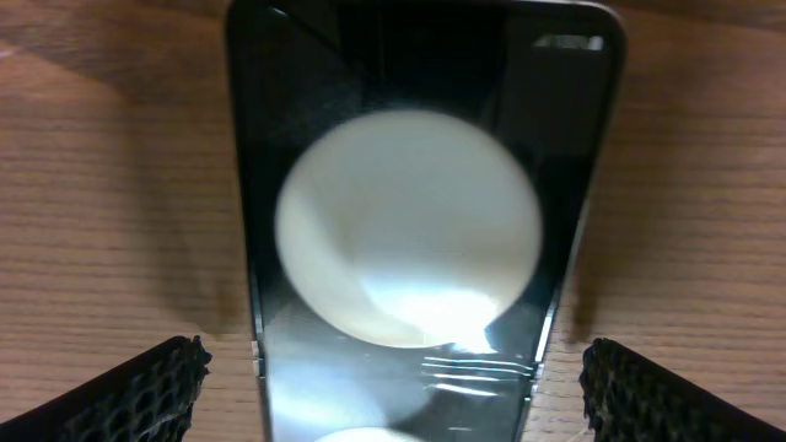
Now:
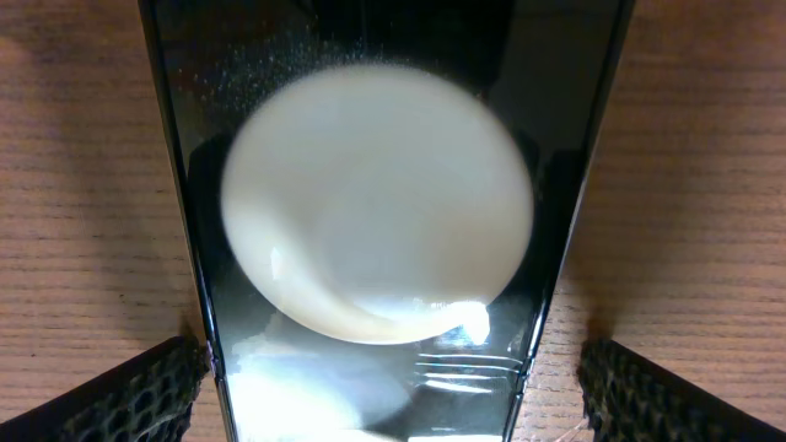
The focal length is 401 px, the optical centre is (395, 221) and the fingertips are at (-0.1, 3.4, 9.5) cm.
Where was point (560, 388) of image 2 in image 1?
[566, 394]
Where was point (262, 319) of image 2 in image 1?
[301, 322]
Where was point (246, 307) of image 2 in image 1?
[289, 310]
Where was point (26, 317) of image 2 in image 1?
[93, 318]
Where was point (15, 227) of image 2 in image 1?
[93, 239]
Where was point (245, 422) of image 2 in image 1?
[279, 418]
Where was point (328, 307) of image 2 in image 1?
[360, 312]
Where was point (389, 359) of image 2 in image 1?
[410, 362]
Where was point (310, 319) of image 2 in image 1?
[343, 323]
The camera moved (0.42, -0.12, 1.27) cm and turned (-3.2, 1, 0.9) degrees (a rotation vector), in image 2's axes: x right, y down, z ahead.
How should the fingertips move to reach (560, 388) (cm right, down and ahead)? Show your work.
Same point in image 1: (566, 394)
Lens distortion: small
With the camera's turn undone = (566, 394) rotated by (3.2, -1, -0.9) degrees = (557, 364)
Disparity in y = 364 - 388 = -24 px
Pixels from centre = 364 - 221 = 143 px
Depth = (focal length * move down - pixels from centre * move ahead) / disparity = (401 * (-0.12) - 143 * 1.27) / (-24) = (-48.12 - 181.61) / (-24) = -229.73 / (-24) = 9.6 cm
Right of the camera = (x - centre x) * depth / focal length = (560 - 395) * 9.6 / 401 = 4.0 cm
Down from the camera = (y - centre y) * depth / focal length = (388 - 221) * 9.6 / 401 = 4.0 cm
From the fingertips = (right, down, depth) - fingertips = (4.0, 4.0, 9.6) - (-0.1, 3.4, 9.5) = (4.1, 0.6, 0.1) cm
Between the fingers? maybe
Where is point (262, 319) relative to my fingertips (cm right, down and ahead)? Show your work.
Same point in image 1: (301, 322)
Lens distortion: small
With the camera's turn undone = (301, 322) rotated by (3.2, -1, -0.9) degrees = (296, 300)
Disparity in x = 296 - 262 = 34 px
Pixels from centre = 296 - 395 = -99 px
Depth = (focal length * move right - pixels from centre * move ahead) / disparity = (401 * 0.42 - (-99) * 1.27) / 34 = (168.42 - (-125.73)) / 34 = 294.15 / 34 = 8.7 cm
Right of the camera = (x - centre x) * depth / focal length = (262 - 395) * 8.7 / 401 = -2.9 cm
Down from the camera = (y - centre y) * depth / focal length = (319 - 221) * 8.7 / 401 = 2.1 cm
From the fingertips = (right, down, depth) - fingertips = (-2.9, 2.1, 8.7) - (-0.1, 3.4, 9.5) = (-2.8, -1.3, -0.8) cm
Between the fingers? maybe
